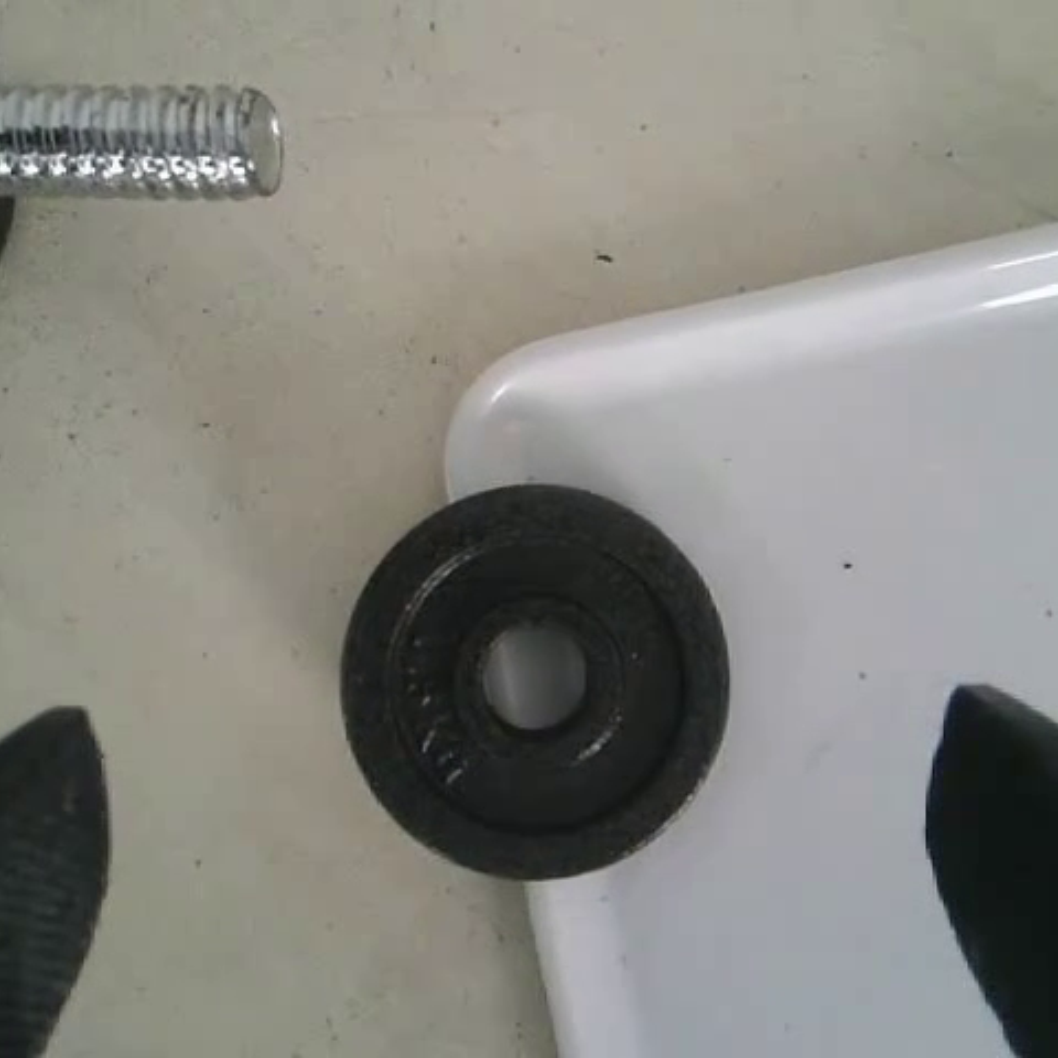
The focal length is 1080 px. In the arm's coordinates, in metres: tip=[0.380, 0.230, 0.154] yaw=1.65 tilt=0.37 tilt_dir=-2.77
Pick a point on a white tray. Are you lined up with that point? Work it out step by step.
White tray: at (933, 472)
Where the gripper would land: (568, 620)
Gap right in the image: about 0.086 m
Gap up in the image: about 0.036 m
Image right, in the arm's axes = (cos(yaw), sin(yaw)) = (cos(1.65), sin(1.65)) = (-0.079, 0.997)
Image up, in the arm's axes = (-sin(yaw), cos(yaw)) = (-0.997, -0.079)
Move = gap right * image right + gap up * image up = 0.086 * (-0.079, 0.997) + 0.036 * (-0.997, -0.079) = (-0.043, 0.083) m
Goal = tip + move = (0.380, 0.230) + (-0.043, 0.083) = (0.337, 0.313) m
Length of the move = sqrt((-0.043)^2 + 0.083^2) = 0.093 m
Lined up (within 0.02 m)? 0.093 >= 0.02, so no
